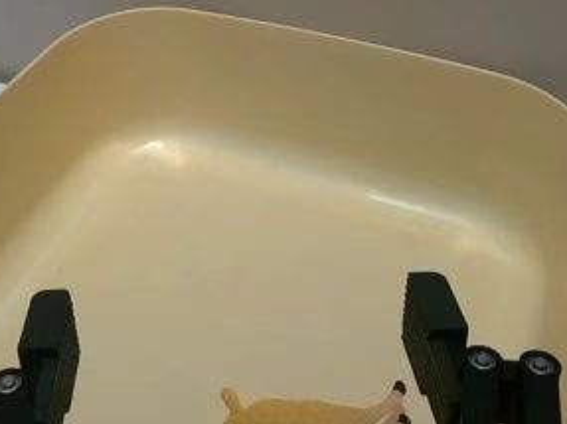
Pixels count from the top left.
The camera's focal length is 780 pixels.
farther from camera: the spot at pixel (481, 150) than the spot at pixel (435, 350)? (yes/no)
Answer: Yes.
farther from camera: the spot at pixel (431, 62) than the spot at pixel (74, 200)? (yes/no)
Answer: No.
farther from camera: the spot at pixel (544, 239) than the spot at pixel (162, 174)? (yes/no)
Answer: No.
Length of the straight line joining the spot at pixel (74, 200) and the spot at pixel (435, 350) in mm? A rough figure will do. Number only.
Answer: 264
